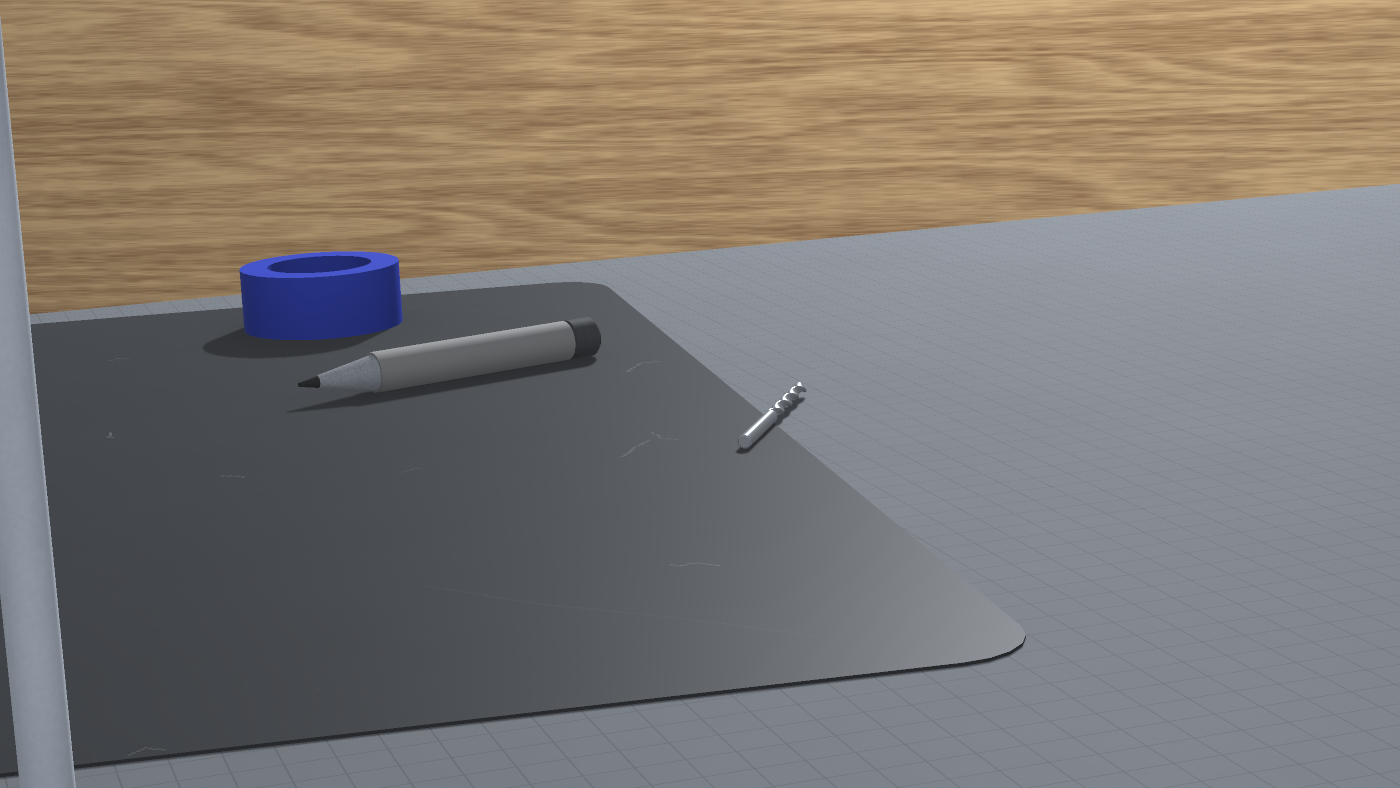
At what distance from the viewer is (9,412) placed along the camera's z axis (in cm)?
30.9

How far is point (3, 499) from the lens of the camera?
0.312 metres

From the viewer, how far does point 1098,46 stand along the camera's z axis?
12.463 feet

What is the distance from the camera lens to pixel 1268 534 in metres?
0.531

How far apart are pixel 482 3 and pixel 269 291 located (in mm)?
3186

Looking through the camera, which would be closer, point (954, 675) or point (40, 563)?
point (40, 563)

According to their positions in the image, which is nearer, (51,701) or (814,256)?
(51,701)

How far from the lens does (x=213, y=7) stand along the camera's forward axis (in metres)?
3.971

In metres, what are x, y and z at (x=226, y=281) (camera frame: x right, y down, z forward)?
(-0.742, -0.176, 4.063)

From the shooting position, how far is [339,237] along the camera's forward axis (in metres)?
4.022

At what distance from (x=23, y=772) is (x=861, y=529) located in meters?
0.255

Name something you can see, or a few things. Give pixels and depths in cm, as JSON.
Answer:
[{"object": "marker", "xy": [464, 357], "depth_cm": 71.0}]

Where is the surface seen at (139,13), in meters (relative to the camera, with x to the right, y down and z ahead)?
(-0.862, -0.585, 3.989)

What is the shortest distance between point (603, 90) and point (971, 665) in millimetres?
3500

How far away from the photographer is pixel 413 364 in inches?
27.63

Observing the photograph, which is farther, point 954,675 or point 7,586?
point 954,675

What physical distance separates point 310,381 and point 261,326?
102 millimetres

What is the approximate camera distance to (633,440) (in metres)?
0.634
